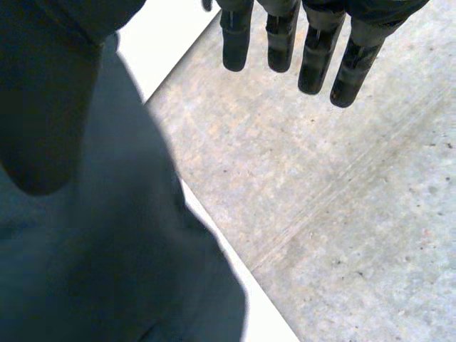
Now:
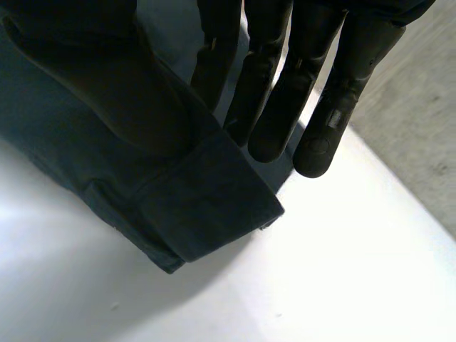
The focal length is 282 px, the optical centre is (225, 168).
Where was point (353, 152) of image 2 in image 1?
[255, 325]
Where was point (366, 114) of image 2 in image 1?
[273, 270]
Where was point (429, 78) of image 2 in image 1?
[330, 240]
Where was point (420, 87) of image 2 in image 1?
[322, 249]
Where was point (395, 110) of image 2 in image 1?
[302, 270]
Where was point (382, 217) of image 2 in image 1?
out of view
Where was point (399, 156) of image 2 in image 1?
[309, 325]
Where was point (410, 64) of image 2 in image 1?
[311, 223]
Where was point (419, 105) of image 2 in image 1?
[323, 267]
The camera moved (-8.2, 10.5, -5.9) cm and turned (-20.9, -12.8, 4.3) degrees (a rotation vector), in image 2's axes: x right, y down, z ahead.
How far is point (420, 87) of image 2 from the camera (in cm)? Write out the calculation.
Same point in image 1: (322, 249)
Lens distortion: small
With the camera's turn undone = (322, 249) rotated by (20.9, 12.8, -4.3) degrees = (398, 136)
Parallax in y = 136 − 87 = 49 px
Pixels from centre = 136 − 168 = -32 px
Depth = (focal length × move down − pixels from centre × move ahead) ÷ parallax = (282 × 10.5 − (-32) × (-5.9)) ÷ 49 = (2961 − 188.8) ÷ 49 = 2772.2 ÷ 49 = 56.6 cm
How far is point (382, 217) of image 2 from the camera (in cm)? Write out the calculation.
Same point in image 1: out of view, so can't triangulate
Depth by eye ≈ 42.0 cm
